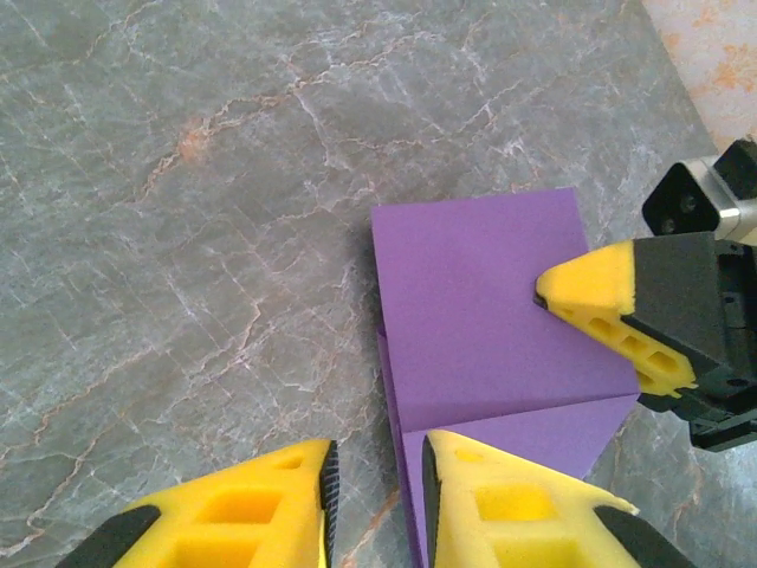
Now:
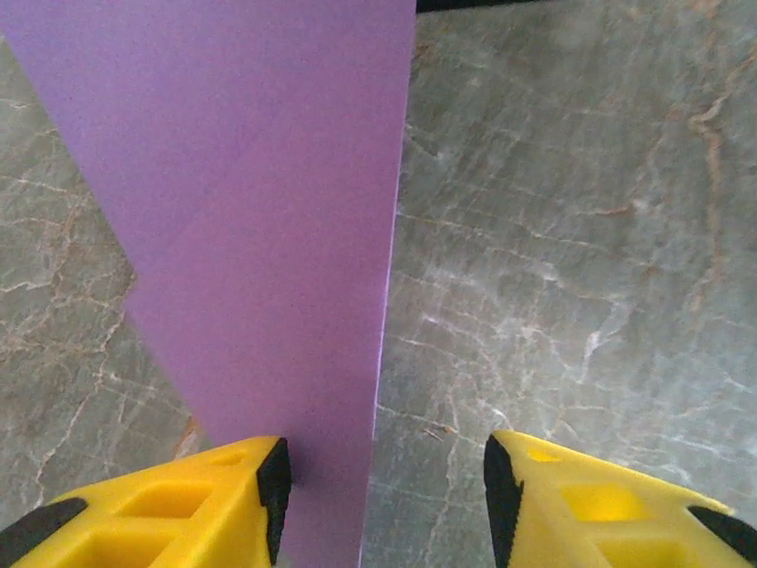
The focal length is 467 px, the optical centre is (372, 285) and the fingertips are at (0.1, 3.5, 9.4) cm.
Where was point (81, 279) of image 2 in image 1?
[332, 397]
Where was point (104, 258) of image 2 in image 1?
[348, 389]
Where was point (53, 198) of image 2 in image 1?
[328, 333]
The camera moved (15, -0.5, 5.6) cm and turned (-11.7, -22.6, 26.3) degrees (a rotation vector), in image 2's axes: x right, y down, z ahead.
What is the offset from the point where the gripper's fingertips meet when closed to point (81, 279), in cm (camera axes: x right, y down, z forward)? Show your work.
Match in image 1: (332, 397)
Lens distortion: small
Corrected for the turn = (332, 397) rotated by (11.7, 22.6, -26.3) degrees = (548, 268)
Parallax in x = 548 - 81 = 467 px
Pixels from centre = 548 - 372 = 176 px
Depth = (focal length * move right - pixels from centre * move ahead) / parallax = (467 * 15 - 176 * 5.6) / 467 = (7005 - 985.6) / 467 = 6019.4 / 467 = 12.9 cm
Right of the camera ~ -8.2 cm
Down from the camera ~ -0.1 cm
Offset = (right, down, depth) - fingertips = (-8.2, -0.1, 12.9) - (0.1, 3.5, 9.4) = (-8.3, -3.6, 3.5) cm
Would the fingertips close on that exact spot? no
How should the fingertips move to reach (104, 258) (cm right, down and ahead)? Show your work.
Match in image 1: (348, 389)
Lens distortion: small
Corrected for the turn = (348, 389) rotated by (11.7, 22.6, -26.3) degrees = (561, 254)
Parallax in x = 561 - 104 = 457 px
Pixels from centre = 561 - 372 = 189 px
Depth = (focal length * move right - pixels from centre * move ahead) / parallax = (467 * 15 - 189 * 5.6) / 457 = (7005 - 1058.4) / 457 = 5946.6 / 457 = 13.0 cm
Right of the camera = (x - centre x) * depth / focal length = (104 - 372) * 13.0 / 467 = -7.5 cm
Down from the camera = (y - centre y) * depth / focal length = (258 - 285) * 13.0 / 467 = -0.8 cm
Offset = (right, down, depth) - fingertips = (-7.5, -0.8, 13.0) - (0.1, 3.5, 9.4) = (-7.6, -4.3, 3.6) cm
Would the fingertips close on that exact spot? no
